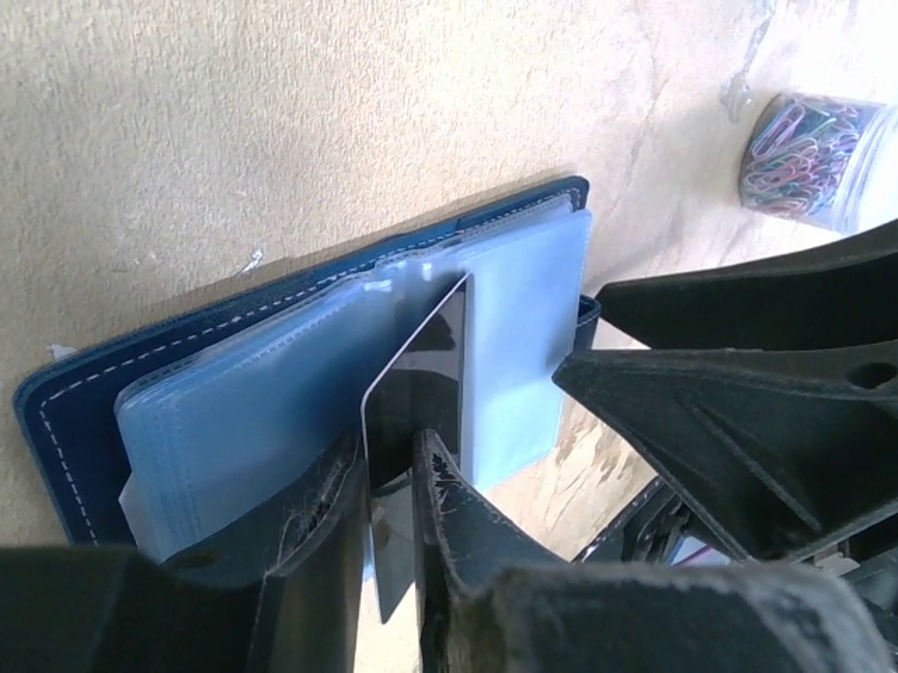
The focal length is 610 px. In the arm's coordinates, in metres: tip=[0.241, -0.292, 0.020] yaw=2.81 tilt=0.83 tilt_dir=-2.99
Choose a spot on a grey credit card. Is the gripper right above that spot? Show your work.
Grey credit card: pixel (413, 396)
Where the gripper would land: (388, 444)
Gap right in the picture ≈ 0.005 m
Gap up in the picture ≈ 0.014 m
Picture right, in the arm's axes = (cos(yaw), sin(yaw)) = (cos(2.81), sin(2.81)) = (-0.946, 0.326)
Picture up, in the arm's axes = (-sin(yaw), cos(yaw)) = (-0.326, -0.946)
Move = gap right × picture right + gap up × picture up = 0.005 × (-0.946, 0.326) + 0.014 × (-0.326, -0.946) = (-0.009, -0.012) m
New position = tip + move = (0.241, -0.292) + (-0.009, -0.012) = (0.232, -0.304) m
Length of the move = √((-0.009)² + (-0.012)²) = 0.015 m
Lined up (within 0.02 m)? 0.015 < 0.02, so yes
